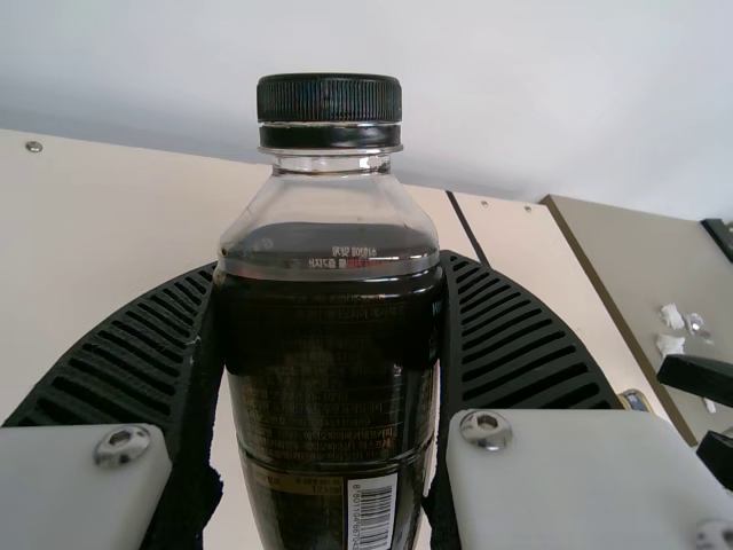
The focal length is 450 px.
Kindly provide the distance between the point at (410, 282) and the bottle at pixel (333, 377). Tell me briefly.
Roughly 2.8 cm in a straight line.

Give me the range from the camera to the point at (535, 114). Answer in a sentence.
I'd estimate 70.4 cm.

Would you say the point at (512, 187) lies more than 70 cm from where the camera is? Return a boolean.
true

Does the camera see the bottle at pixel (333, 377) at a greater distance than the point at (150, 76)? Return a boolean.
false

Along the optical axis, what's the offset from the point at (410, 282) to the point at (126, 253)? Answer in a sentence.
The point at (126, 253) sits 33.2 cm further back.

